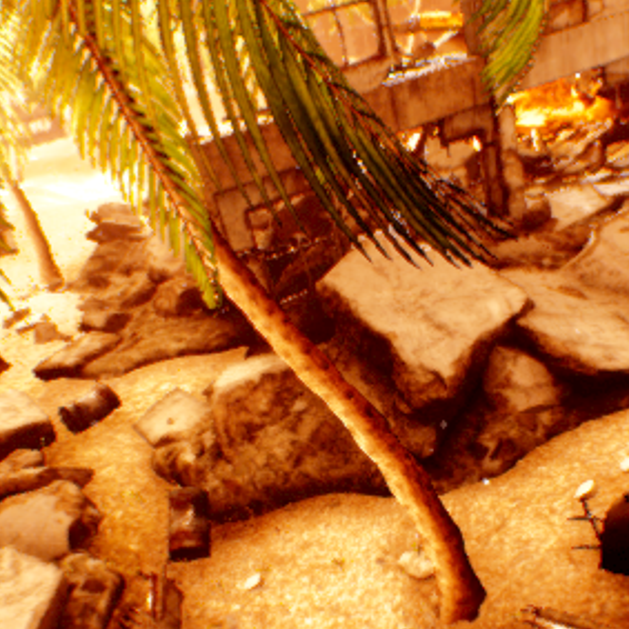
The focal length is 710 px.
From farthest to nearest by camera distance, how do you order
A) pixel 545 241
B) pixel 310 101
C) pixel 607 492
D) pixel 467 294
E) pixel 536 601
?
pixel 545 241 > pixel 467 294 > pixel 607 492 > pixel 536 601 > pixel 310 101

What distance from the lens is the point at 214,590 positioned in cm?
870

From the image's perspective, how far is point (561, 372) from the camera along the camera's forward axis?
29.4ft

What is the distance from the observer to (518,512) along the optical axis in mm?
7705

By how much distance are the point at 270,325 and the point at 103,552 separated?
5422 mm

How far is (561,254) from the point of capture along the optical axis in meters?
11.9

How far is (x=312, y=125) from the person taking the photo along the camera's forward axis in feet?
9.12

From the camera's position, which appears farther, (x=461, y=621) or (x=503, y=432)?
(x=503, y=432)

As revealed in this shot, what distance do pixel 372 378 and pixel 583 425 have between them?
286 cm

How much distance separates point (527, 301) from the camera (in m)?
9.67

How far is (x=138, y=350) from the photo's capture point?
47.7 feet

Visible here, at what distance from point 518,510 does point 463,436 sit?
148cm

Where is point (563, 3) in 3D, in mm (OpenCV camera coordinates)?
(4111, -4954, 12186)

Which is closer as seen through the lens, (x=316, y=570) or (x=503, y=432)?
(x=316, y=570)

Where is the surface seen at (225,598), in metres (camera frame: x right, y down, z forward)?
(-1.09, 3.54, 8.48)

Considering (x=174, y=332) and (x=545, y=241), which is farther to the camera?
(x=174, y=332)

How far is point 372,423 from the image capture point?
623cm

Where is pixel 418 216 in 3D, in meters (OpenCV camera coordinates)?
(0.38, -0.33, 2.59)

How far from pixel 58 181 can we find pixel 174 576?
54.9 m

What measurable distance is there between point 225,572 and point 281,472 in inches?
60.5

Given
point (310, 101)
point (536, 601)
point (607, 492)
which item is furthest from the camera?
point (607, 492)

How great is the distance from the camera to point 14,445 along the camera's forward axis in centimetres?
1180

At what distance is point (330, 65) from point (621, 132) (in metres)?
17.0
